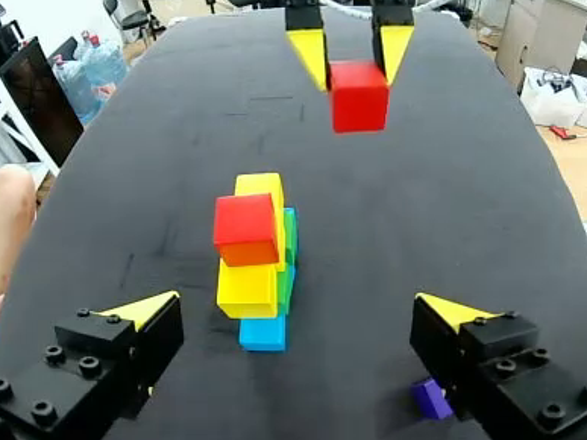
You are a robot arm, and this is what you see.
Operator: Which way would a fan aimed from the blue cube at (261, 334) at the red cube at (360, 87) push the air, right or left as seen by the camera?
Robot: Right
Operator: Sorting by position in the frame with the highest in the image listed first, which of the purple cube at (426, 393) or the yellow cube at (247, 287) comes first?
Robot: The yellow cube
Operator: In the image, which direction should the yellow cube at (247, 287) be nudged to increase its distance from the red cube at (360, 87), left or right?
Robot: Left
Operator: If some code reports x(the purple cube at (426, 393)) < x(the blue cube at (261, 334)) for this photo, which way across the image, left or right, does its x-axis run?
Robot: Left
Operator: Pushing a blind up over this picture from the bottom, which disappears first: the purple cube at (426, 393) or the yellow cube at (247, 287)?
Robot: The purple cube
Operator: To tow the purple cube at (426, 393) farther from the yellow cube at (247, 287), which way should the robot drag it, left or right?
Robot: Right
